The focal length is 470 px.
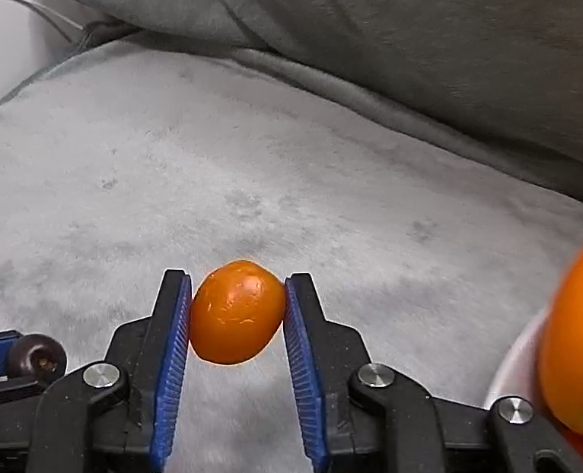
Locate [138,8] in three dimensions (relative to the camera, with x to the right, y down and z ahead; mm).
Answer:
(-119, -178, 323)

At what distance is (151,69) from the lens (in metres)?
0.34

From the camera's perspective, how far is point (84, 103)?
329mm

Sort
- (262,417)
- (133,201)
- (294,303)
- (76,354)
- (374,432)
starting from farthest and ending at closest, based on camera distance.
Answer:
(133,201)
(76,354)
(262,417)
(294,303)
(374,432)

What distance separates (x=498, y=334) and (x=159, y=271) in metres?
0.17

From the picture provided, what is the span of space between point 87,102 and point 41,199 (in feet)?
0.33

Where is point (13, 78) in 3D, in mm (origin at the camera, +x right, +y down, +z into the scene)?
(-253, -139, 356)

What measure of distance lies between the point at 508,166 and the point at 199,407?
21.0cm

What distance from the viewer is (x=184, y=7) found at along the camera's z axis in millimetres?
319

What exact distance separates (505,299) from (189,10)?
292 millimetres

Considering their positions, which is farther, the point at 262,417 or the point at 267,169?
the point at 267,169

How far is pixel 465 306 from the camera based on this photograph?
0.21 m

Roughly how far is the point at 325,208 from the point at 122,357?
0.570 ft

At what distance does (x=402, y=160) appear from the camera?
0.866 ft

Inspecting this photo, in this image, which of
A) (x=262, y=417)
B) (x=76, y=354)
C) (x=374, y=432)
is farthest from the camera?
(x=76, y=354)

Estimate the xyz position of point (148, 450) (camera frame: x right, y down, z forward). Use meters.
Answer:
(-0.022, 0.036, 0.068)

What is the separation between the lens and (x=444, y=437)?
75 mm

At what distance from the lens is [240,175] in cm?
27.0

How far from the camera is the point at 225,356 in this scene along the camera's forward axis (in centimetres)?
11.9

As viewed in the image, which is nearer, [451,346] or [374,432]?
[374,432]

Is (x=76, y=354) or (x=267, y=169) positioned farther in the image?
(x=267, y=169)

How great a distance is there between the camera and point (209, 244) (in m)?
0.24
